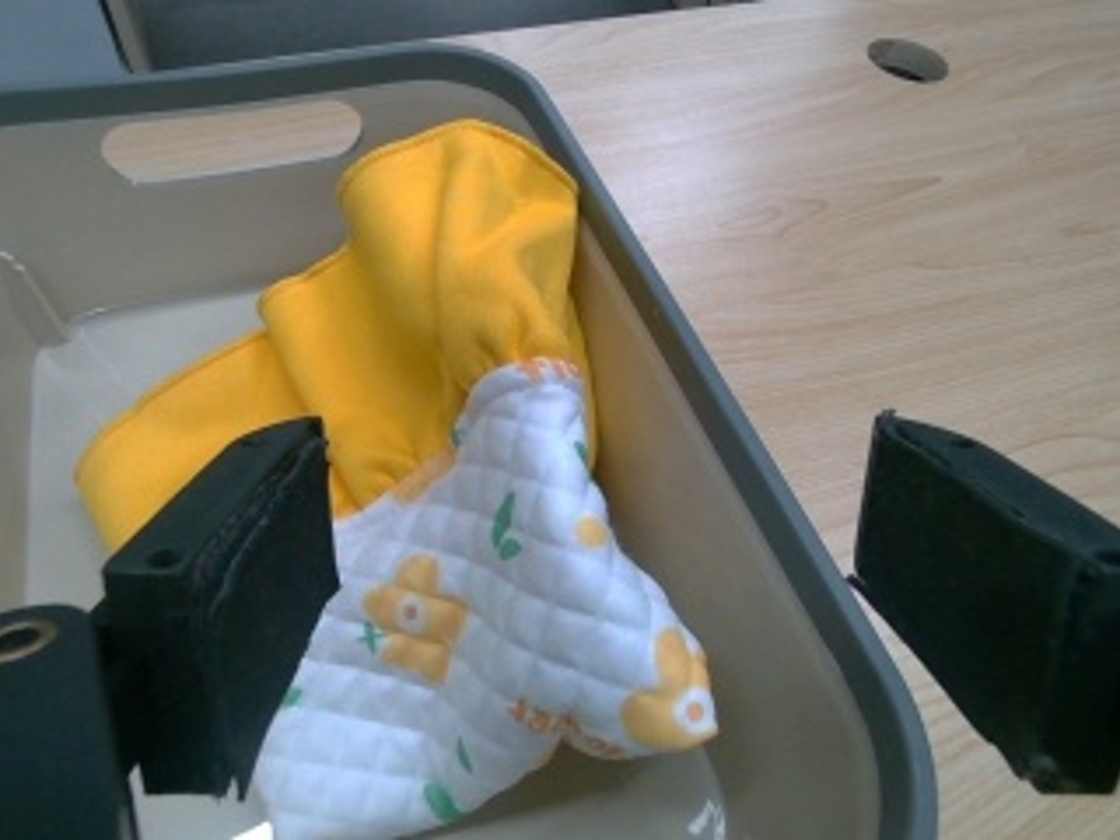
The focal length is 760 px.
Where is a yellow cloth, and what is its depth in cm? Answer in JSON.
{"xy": [432, 306], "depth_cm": 18.8}
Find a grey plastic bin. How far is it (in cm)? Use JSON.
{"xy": [26, 281], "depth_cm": 25.4}
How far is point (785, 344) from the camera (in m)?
0.31
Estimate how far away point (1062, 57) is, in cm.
47.3
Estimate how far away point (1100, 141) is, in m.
0.42
